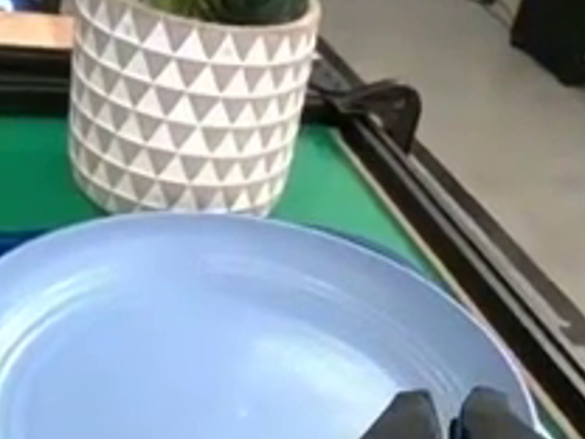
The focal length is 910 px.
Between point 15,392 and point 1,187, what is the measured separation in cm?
18.2

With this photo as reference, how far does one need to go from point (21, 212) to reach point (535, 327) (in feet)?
0.951

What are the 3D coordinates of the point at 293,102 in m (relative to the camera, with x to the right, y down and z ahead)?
(0.002, -0.064, 0.518)

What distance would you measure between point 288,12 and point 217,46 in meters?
0.047

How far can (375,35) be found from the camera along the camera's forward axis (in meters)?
3.815

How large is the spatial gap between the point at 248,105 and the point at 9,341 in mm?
174

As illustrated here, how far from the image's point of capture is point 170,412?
399 mm

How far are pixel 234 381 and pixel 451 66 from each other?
336.6cm

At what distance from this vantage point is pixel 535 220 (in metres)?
2.643

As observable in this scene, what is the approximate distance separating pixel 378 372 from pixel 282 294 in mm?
70

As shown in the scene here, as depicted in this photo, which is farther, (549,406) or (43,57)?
(43,57)

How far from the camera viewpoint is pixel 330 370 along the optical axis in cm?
44.4

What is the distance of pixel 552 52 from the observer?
3.773m

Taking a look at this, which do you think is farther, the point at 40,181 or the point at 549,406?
the point at 40,181

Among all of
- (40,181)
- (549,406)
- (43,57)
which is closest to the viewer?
(549,406)

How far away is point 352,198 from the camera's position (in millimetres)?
608

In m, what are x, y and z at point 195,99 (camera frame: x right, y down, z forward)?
(-0.049, -0.061, 0.483)

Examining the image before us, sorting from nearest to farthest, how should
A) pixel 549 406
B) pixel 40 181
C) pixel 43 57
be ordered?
pixel 549 406
pixel 40 181
pixel 43 57

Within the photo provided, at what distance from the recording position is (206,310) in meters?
0.467

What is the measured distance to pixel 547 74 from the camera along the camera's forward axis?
382.4 cm

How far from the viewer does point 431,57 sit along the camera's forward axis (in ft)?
12.168

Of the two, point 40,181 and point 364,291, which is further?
point 40,181

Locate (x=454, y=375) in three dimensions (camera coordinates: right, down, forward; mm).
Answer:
(78, 75, 434)
